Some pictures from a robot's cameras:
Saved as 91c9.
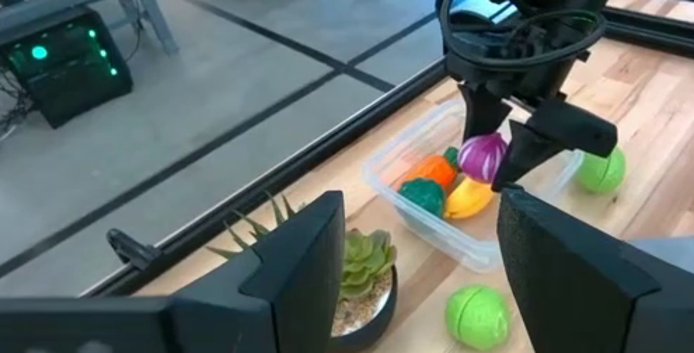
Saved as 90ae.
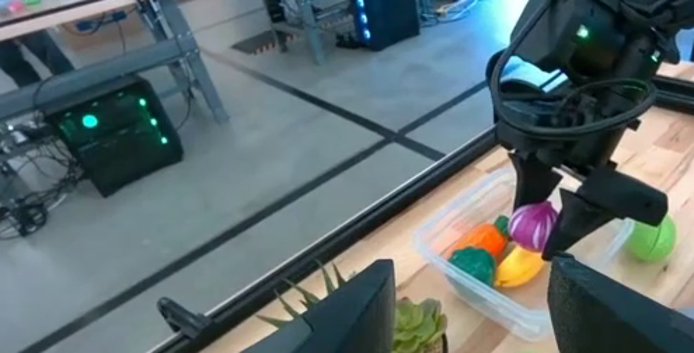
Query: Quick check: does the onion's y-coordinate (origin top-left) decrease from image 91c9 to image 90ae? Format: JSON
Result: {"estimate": "no"}
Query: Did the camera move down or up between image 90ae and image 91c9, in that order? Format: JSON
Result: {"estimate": "down"}
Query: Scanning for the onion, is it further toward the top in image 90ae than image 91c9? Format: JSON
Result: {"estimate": "no"}
